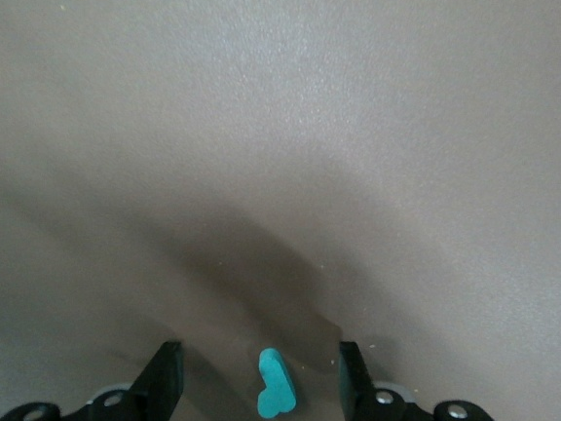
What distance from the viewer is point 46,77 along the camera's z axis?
0.14 metres

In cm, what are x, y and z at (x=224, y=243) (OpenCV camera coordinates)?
(-2.1, 1.3, 14.5)

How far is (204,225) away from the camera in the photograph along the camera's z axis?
0.14 m

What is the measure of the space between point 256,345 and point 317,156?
0.08 m

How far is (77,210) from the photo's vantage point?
0.14 meters

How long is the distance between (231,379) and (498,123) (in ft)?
0.47

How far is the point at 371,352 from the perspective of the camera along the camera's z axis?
0.15 metres

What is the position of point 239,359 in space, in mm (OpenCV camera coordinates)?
(-17, 61, 153)

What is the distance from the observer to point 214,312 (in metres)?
0.15

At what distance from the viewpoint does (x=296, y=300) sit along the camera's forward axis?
0.488ft

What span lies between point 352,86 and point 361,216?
0.05 m

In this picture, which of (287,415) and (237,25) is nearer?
(237,25)

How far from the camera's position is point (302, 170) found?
14.1 centimetres

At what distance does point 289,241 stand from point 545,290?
0.344ft

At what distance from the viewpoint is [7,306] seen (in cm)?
14.9

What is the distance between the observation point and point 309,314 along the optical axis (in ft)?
0.49

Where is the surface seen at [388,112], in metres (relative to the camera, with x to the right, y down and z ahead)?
(0.039, -0.036, 0.137)

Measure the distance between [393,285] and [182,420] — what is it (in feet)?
0.34

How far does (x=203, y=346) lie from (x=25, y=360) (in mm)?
73
